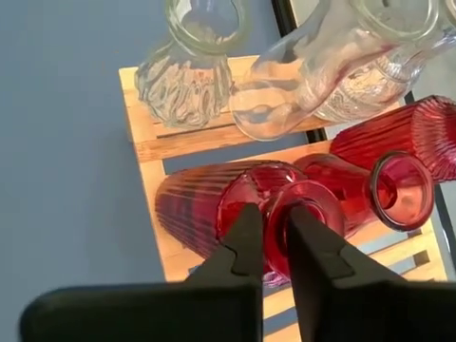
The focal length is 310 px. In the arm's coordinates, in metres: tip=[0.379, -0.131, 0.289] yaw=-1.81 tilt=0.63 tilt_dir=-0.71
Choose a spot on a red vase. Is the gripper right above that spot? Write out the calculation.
Red vase: at (212, 214)
Where the gripper would land: (173, 228)
Offset right in the picture ≈ -0.015 m (measured in the arm's xy plane; from this camera angle, the point appears right of the landing spot)
Offset up in the picture ≈ 0.004 m
Picture right, in the arm's axes = (cos(yaw), sin(yaw)) = (cos(-1.81), sin(-1.81)) = (-0.237, -0.972)
Picture up, in the arm's axes = (-sin(yaw), cos(yaw)) = (0.972, -0.237)
Move = offset right · picture right + offset up · picture up = -0.015 · (-0.237, -0.972) + 0.004 · (0.972, -0.237) = (0.007, 0.014) m
New position = tip + move = (0.379, -0.131) + (0.007, 0.014) = (0.386, -0.117) m
Distance to move = √(0.007² + 0.014²) = 0.016 m
Lined up (within 0.02 m)? 0.016 < 0.02, so yes
